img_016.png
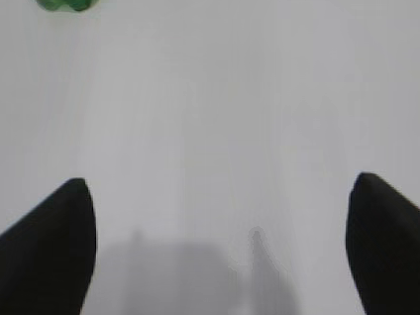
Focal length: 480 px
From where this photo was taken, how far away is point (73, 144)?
28 centimetres
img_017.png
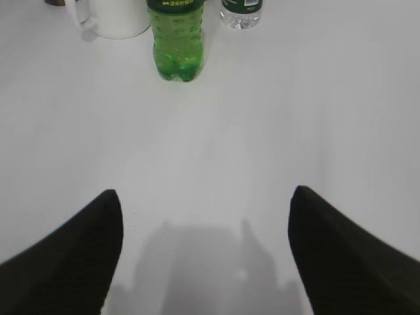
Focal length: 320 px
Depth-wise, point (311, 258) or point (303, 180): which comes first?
point (311, 258)
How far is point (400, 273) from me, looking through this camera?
7 centimetres
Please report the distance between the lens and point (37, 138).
29 centimetres
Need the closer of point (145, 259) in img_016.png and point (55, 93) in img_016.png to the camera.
point (145, 259) in img_016.png
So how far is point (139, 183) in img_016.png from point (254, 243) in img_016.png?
7 centimetres
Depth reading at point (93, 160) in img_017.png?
28 centimetres
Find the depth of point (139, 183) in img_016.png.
26 centimetres
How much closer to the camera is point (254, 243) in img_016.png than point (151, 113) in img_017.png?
6 centimetres
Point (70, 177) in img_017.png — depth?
27 centimetres
